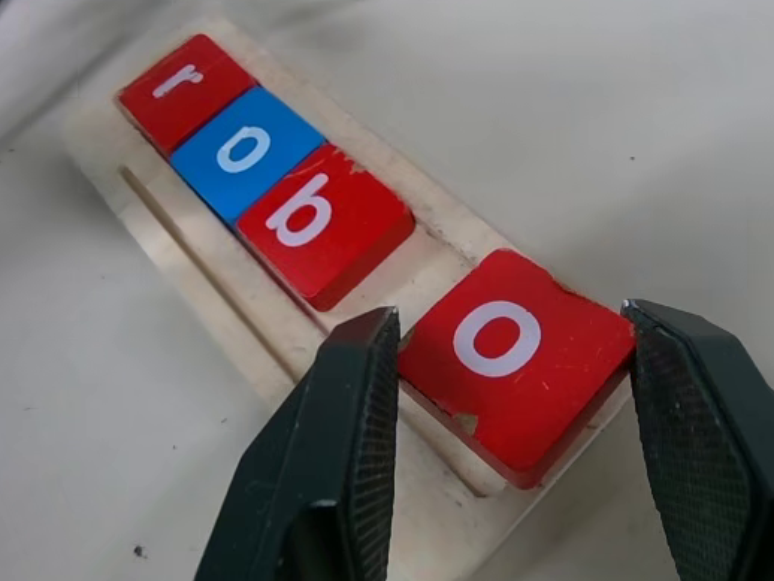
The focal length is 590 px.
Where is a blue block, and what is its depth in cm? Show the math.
Pixel: (232, 160)
Edges: (198, 192), (290, 109)
Size in pixels = sqrt((290 - 198)^2 + (192 - 109)^2) = 124 px
Actual size ≈ 3.2 cm
Distance from the camera = focal length * actual size / size in pixels = 590 * 3.2 / 124 = 15.2 cm
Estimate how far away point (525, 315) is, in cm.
10.4
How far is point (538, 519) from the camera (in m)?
0.11
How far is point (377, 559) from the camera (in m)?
0.07
